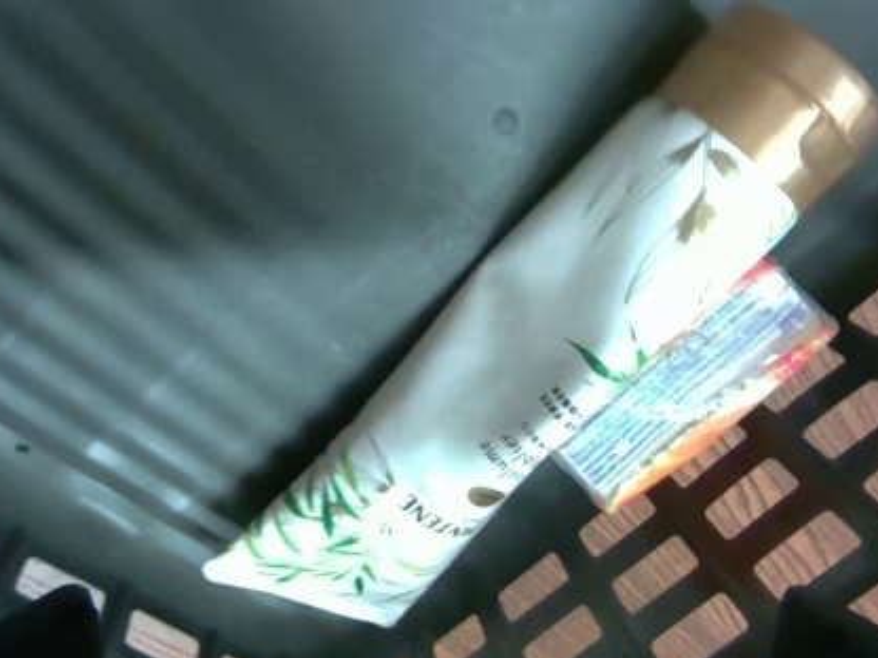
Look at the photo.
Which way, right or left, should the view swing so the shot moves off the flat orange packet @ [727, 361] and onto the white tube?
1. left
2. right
1
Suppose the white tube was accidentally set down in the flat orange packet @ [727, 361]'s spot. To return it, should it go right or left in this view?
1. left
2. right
1
